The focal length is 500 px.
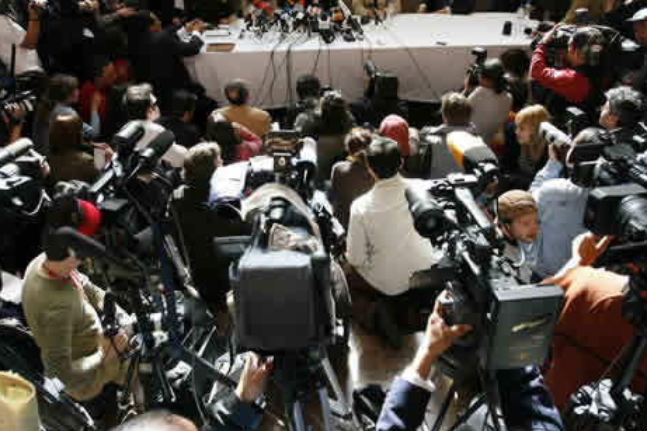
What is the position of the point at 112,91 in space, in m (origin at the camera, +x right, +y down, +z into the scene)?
(-1.71, -1.01, 4.05)

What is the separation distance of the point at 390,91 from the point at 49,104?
2687 millimetres

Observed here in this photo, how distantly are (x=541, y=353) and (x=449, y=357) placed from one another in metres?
0.31

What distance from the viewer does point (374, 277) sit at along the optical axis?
9.00 ft

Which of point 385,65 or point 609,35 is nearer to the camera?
point 609,35

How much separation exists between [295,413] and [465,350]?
20.2 inches

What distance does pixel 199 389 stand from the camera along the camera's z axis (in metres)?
1.98

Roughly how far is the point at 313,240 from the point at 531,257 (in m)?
1.78

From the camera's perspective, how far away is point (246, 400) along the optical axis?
137 cm

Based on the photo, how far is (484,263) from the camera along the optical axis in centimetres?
122

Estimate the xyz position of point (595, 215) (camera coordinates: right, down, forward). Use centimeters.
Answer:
(74, 0, 134)

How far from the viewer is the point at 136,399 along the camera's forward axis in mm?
2413

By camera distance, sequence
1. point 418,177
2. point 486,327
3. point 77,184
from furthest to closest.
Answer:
point 418,177
point 77,184
point 486,327

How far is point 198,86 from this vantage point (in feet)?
15.5

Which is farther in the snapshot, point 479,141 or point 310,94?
point 310,94

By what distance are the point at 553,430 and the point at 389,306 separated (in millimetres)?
1653

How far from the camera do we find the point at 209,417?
5.32 feet

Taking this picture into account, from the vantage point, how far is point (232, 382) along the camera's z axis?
1.88 meters

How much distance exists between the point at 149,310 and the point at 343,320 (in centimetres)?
112

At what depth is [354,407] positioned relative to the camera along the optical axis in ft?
7.85

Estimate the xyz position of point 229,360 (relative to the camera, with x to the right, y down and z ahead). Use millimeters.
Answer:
(-430, 661, 2286)

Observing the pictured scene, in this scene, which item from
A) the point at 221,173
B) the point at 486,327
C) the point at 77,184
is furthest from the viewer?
the point at 221,173

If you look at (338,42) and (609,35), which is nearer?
(609,35)
